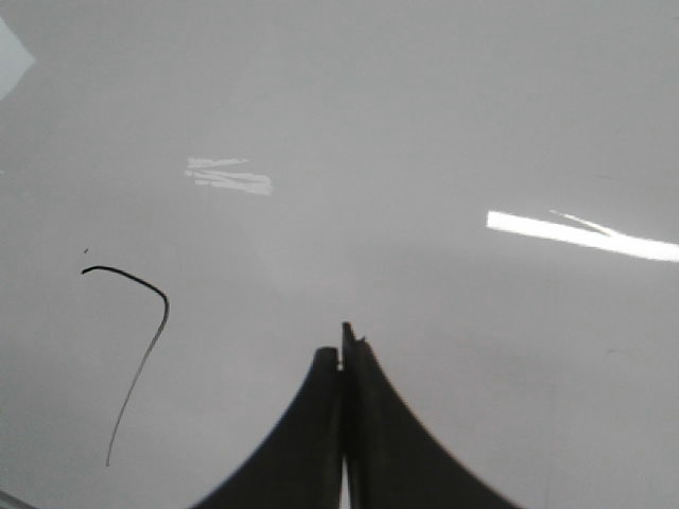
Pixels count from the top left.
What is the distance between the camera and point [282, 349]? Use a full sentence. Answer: The distance between the lens and point [282, 349] is 15.1 inches.
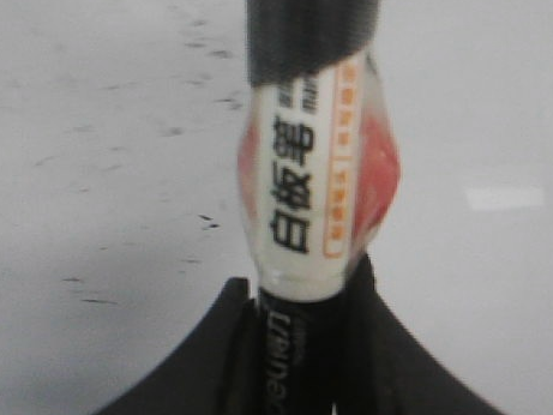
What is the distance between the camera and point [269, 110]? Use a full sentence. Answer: The distance between the lens and point [269, 110] is 3.0 inches.
